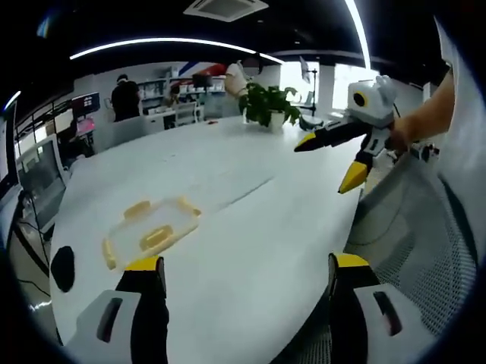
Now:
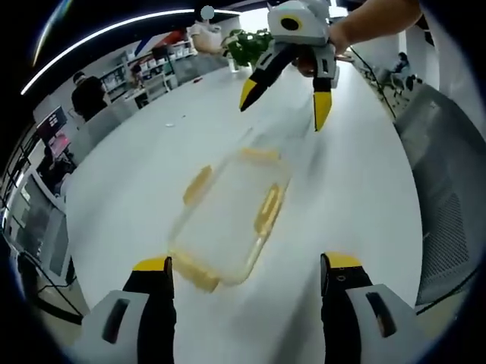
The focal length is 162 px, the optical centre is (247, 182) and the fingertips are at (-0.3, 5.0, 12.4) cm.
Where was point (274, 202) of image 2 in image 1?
[163, 237]
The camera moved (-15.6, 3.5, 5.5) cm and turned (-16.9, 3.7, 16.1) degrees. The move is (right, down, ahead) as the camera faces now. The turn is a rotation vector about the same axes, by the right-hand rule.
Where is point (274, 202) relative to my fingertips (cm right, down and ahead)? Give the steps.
In image 1: (163, 237)
Lens distortion: too large to triangulate
Depth by eye ≈ 16.9 cm
Right of the camera = (x - centre x) * depth / focal length = (274 - 247) * 16.9 / 162 = 2.8 cm
Down from the camera = (y - centre y) * depth / focal length = (202 - 182) * 16.9 / 162 = 2.1 cm
Offset = (right, down, depth) - fingertips = (2.8, 2.1, 16.9) - (-0.3, 5.0, 12.4) = (3.1, -2.9, 4.5) cm
Between the fingers? no
